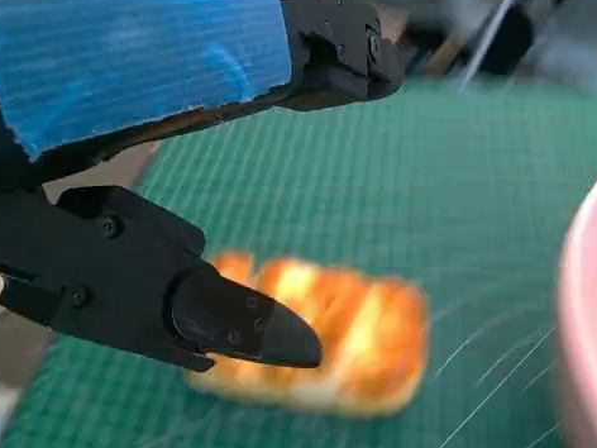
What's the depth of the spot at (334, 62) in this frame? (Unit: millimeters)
108 mm
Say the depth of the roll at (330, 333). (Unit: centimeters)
20 cm
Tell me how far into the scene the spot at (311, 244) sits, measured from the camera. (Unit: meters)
0.29 m
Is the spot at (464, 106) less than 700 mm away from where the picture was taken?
yes
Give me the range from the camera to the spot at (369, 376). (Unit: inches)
8 in
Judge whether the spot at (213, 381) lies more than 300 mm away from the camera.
no
